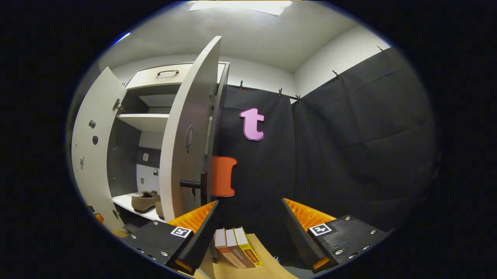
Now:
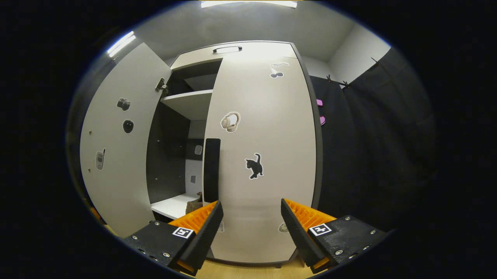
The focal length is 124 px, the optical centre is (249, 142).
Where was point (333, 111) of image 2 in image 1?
[274, 126]
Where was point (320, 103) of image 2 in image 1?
[262, 118]
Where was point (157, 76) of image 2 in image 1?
[114, 98]
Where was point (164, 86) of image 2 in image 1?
[119, 106]
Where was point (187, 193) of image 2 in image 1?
[139, 192]
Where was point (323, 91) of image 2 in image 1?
[269, 106]
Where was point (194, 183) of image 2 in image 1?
[143, 183]
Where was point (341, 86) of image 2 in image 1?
[292, 101]
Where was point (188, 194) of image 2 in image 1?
[139, 193]
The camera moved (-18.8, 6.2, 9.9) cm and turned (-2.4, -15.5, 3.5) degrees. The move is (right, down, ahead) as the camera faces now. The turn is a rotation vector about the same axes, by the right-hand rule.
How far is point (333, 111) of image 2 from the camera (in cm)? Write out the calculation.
Match in image 1: (274, 126)
Lens distortion: too large to triangulate
Depth ≈ 71.3 cm
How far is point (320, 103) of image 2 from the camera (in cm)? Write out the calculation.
Match in image 1: (262, 118)
Lens distortion: too large to triangulate
Depth ≈ 74.4 cm
